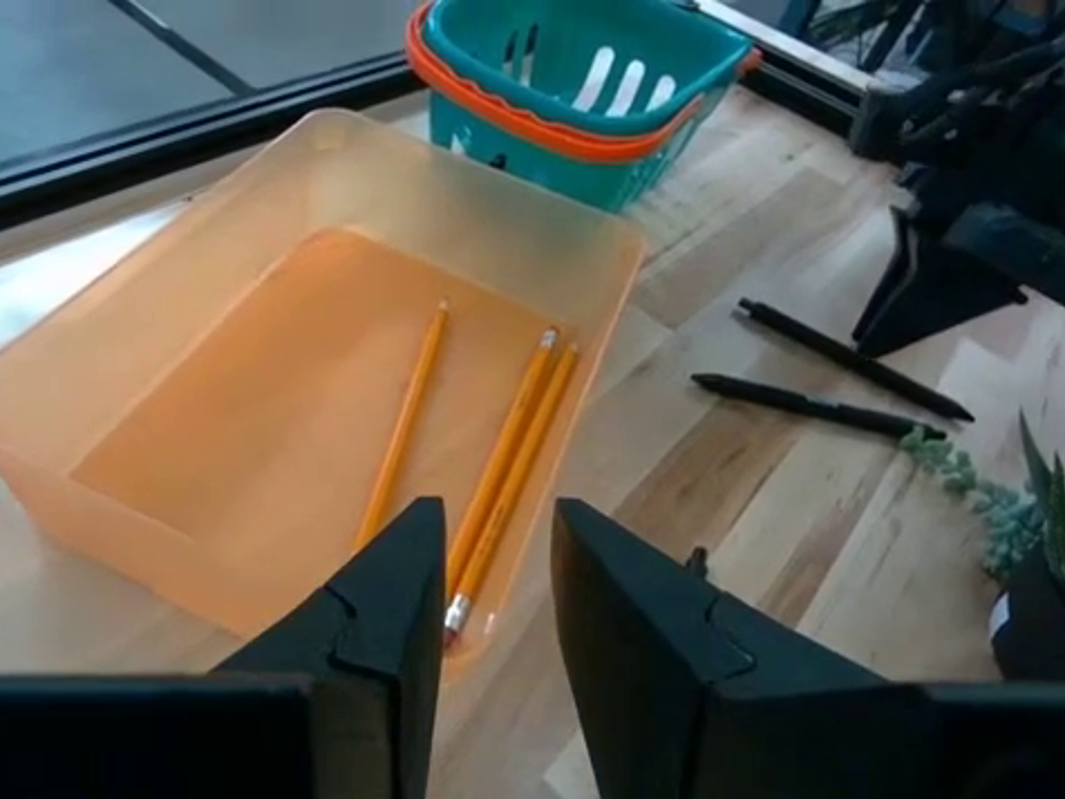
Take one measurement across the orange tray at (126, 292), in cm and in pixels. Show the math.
Physical span ≈ 20.6 cm
Opposite edges: (85, 290), (556, 476)
Span in the image = √((556 − 85)² + (476 − 290)²) = 506 px
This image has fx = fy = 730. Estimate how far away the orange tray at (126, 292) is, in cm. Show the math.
Distance = focal length × physical span / span in the image = 730 × 20.6 / 506 = 29.7 cm
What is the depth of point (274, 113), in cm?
46.2
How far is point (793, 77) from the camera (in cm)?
67.5
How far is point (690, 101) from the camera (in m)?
0.400
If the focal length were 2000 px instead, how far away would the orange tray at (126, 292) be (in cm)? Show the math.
Distance = focal length × physical span / span in the image = 2000 × 20.6 / 506 = 81.4 cm
